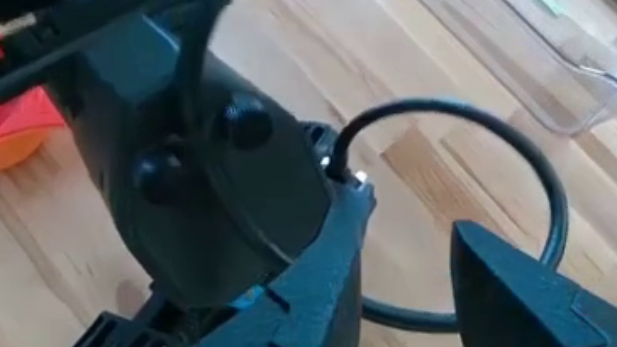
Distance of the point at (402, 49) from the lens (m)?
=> 0.443 meters.
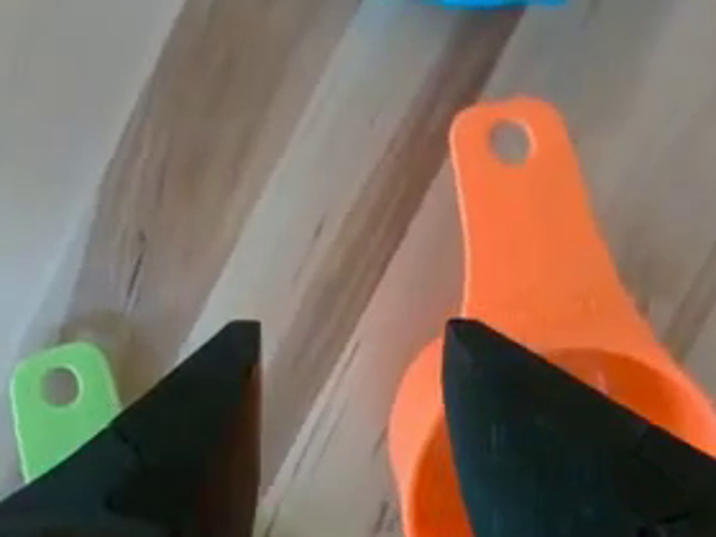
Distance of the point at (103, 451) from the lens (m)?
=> 0.069 meters.
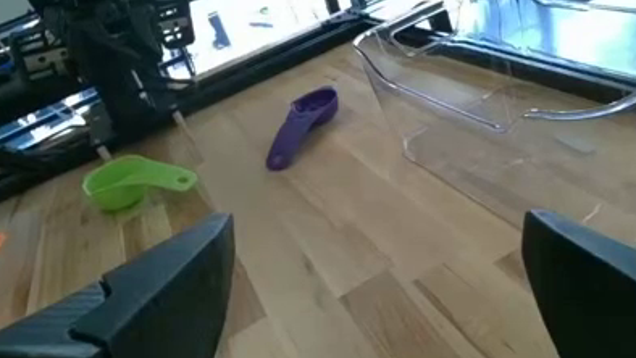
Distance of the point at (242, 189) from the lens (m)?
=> 0.507 meters.
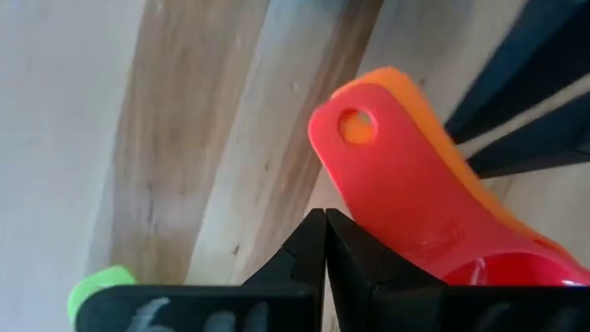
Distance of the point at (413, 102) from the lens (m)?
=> 0.093 meters.
